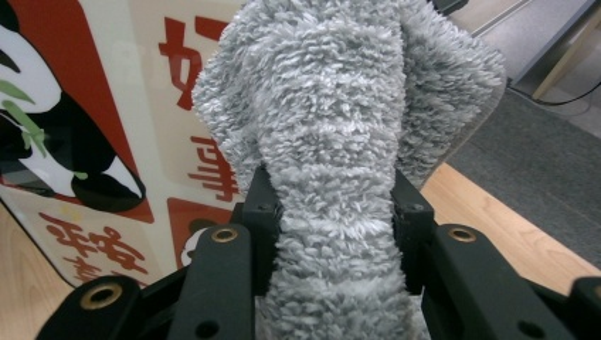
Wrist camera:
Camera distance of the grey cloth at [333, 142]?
80 mm
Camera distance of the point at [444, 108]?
96 mm
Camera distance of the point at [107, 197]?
215 mm
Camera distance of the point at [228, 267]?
62 mm
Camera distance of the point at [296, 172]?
82 mm
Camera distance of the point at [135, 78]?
153 mm
